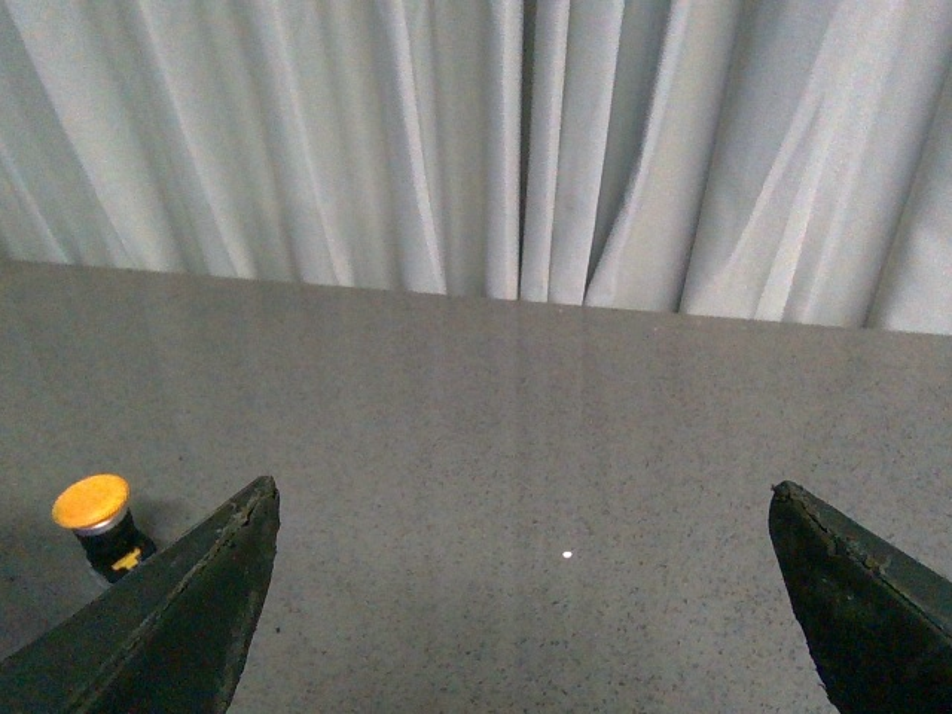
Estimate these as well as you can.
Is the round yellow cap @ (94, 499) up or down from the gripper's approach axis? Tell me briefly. The gripper should go down.
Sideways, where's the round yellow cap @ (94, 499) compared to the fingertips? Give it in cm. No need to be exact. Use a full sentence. Compared with the fingertips, the round yellow cap @ (94, 499) sits off to the side by 22cm left.
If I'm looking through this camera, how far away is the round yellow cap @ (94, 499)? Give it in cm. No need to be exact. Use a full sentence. The picture puts the round yellow cap @ (94, 499) at a depth of 33cm.
